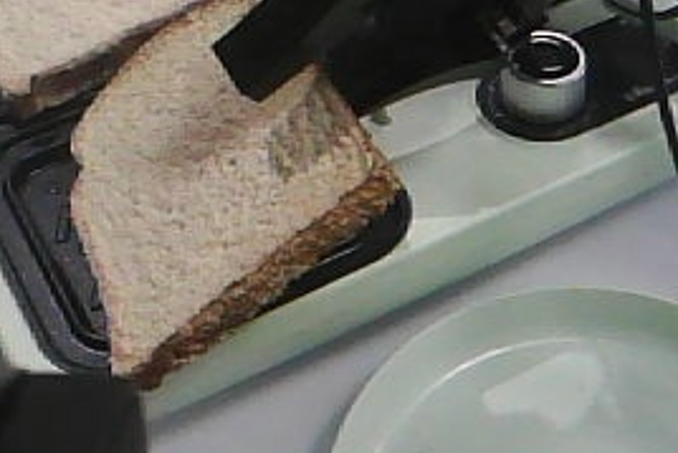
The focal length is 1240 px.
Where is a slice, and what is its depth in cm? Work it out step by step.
Location: (213, 193)
Edges: (92, 265), (325, 79)
Apparent span = √((325 - 92)² + (265 - 79)²) = 298 px
Actual span ≈ 9.9 cm
Depth = focal length · actual span / apparent span = 1240 · 9.9 / 298 = 41.2 cm
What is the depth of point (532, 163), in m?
0.466
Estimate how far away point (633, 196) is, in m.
0.502
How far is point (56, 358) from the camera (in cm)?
40.8
